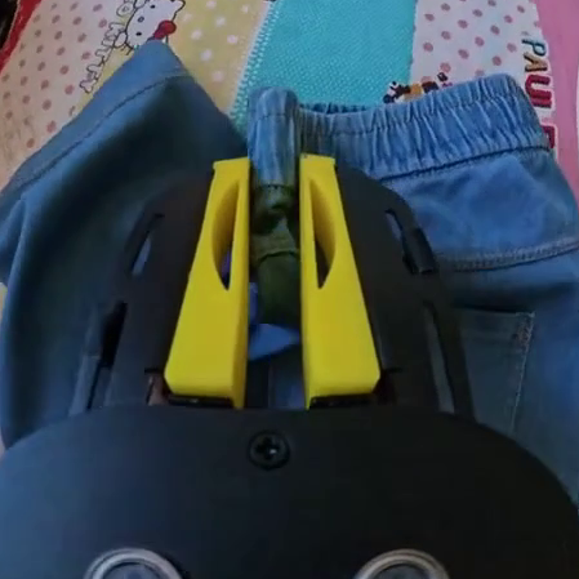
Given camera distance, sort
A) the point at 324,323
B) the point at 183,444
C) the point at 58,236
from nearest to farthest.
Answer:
the point at 183,444 < the point at 324,323 < the point at 58,236

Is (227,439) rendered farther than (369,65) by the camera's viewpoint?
No

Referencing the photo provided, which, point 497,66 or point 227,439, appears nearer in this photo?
point 227,439

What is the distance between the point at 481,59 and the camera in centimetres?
20.9

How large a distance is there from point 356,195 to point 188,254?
0.05m

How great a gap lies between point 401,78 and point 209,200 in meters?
0.19

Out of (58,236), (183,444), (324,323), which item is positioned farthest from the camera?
(58,236)

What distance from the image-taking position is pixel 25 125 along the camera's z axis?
0.702ft

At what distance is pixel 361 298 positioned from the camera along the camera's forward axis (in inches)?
3.12

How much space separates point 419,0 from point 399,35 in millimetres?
46

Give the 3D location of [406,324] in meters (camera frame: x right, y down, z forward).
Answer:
(0.024, 0.008, 0.076)

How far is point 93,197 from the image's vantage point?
0.567 ft

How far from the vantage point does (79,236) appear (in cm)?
17.7

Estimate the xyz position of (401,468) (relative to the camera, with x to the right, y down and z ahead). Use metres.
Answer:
(0.017, 0.029, 0.053)

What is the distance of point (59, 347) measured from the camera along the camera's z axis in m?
0.19

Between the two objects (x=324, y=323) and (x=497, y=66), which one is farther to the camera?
(x=497, y=66)

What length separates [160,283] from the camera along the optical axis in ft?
0.26

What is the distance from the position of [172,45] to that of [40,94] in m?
0.12

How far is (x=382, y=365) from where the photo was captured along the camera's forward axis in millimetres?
70

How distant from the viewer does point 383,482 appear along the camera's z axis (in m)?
0.05

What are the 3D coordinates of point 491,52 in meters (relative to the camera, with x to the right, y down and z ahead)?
(0.161, -0.166, 0.209)

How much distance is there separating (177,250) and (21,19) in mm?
353

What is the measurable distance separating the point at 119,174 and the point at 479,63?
0.853 feet
